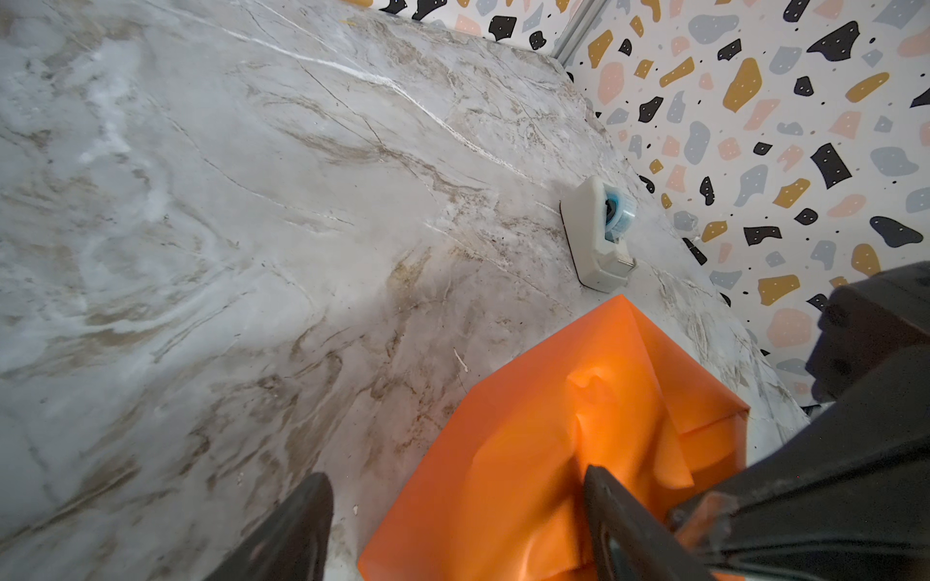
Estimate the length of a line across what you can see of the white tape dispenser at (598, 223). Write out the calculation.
True size: about 11.9 cm
Edge pixels: (598, 176), (599, 291)
Size in pixels = sqrt((599 - 598)^2 + (291 - 176)^2) = 115 px
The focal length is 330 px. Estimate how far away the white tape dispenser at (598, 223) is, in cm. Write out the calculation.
Distance from the camera = focal length * true size / size in pixels = 330 * 11.9 / 115 = 34.1 cm
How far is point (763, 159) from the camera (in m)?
0.490
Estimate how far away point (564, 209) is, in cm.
39.0
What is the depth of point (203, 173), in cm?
21.2
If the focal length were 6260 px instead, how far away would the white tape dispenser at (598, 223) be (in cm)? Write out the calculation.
Distance from the camera = focal length * true size / size in pixels = 6260 * 11.9 / 115 = 647.8 cm
